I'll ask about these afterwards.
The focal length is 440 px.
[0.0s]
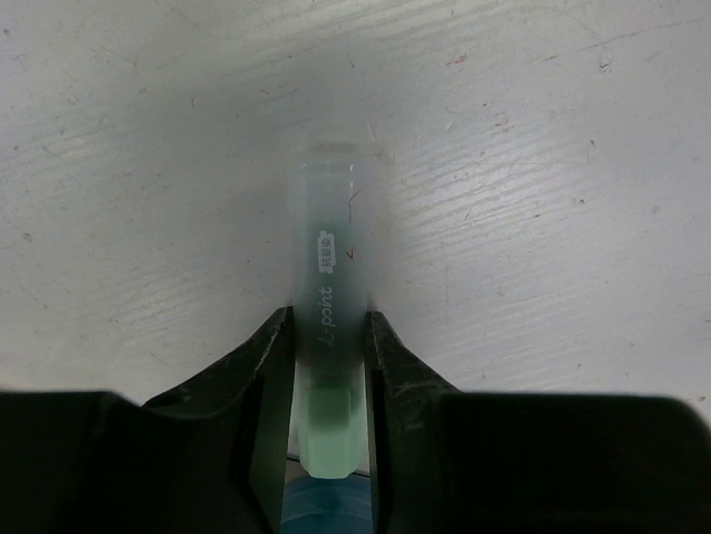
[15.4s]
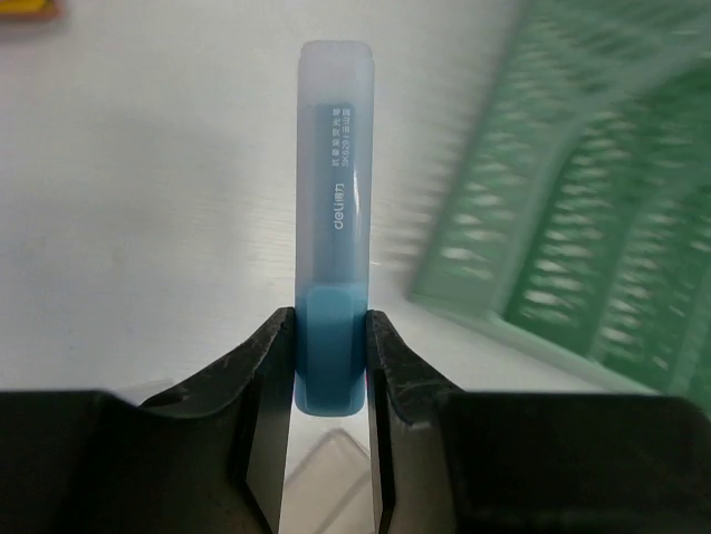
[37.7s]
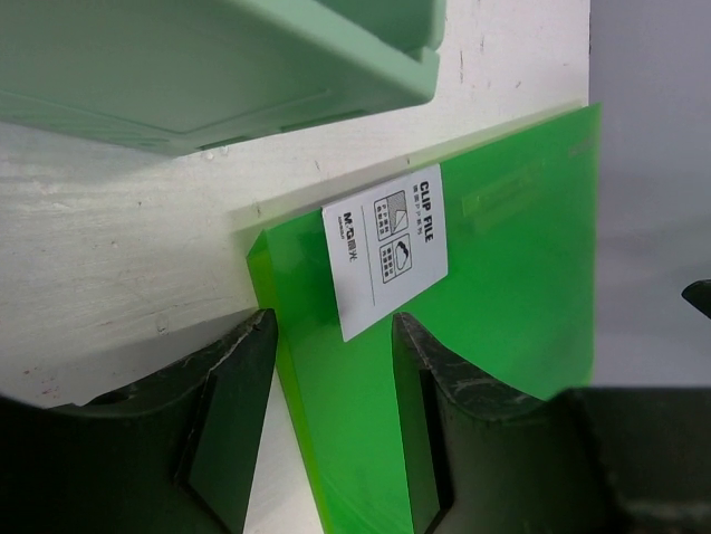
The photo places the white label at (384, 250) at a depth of 173 millimeters.
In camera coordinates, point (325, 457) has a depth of 174 millimeters.
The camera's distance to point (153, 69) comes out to 60 millimeters.
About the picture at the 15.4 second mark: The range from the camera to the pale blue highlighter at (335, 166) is 128 millimeters.
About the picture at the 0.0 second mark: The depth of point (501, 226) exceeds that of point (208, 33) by 22 millimeters.
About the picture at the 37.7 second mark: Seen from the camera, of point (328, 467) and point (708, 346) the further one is point (708, 346).
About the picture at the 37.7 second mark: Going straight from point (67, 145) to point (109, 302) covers 41 millimeters.
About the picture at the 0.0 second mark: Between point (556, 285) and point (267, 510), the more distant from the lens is point (556, 285).
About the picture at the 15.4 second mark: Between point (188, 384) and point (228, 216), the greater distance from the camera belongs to point (228, 216).
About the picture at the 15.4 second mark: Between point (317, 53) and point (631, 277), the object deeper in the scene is point (631, 277).
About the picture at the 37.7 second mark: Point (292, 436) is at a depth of 164 millimeters.
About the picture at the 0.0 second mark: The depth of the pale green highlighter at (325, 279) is 132 millimeters.
